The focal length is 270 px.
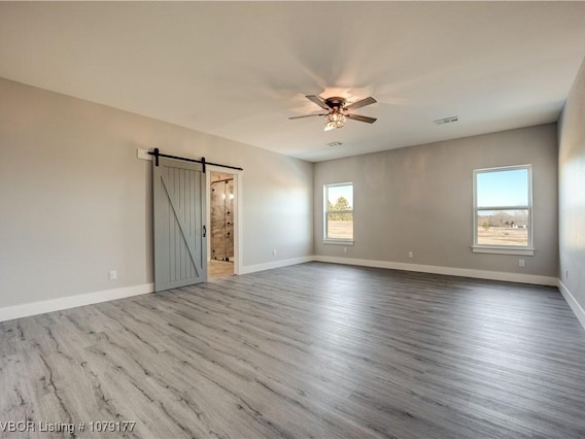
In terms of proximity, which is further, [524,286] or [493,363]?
[524,286]

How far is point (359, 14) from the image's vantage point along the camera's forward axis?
2.22 metres

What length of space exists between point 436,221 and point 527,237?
1.58 metres

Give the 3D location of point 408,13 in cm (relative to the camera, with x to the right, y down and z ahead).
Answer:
(95, -167, 219)

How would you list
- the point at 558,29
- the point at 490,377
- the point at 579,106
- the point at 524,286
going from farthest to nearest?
the point at 524,286 → the point at 579,106 → the point at 558,29 → the point at 490,377

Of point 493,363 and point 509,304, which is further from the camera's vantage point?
point 509,304

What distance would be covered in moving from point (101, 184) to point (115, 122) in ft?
3.23

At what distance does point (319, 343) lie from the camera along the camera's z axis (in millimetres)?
2602

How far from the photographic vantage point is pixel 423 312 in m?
3.38

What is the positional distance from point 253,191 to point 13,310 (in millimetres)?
4193

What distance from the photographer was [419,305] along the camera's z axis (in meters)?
3.66

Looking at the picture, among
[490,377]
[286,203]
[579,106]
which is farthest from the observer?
[286,203]

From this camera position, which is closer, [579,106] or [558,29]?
[558,29]

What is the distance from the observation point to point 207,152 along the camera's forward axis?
547cm

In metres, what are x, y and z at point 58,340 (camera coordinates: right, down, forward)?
(-2.30, 1.19, 2.82)

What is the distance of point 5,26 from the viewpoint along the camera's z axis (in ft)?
8.22

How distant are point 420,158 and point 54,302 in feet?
22.6

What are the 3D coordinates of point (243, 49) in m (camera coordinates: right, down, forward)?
(-0.47, -1.67, 2.73)

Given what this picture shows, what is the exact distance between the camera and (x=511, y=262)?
196 inches

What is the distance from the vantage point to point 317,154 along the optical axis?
705 centimetres

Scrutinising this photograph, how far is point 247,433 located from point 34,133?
14.1 feet

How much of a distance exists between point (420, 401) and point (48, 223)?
4566mm

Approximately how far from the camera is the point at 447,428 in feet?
4.91
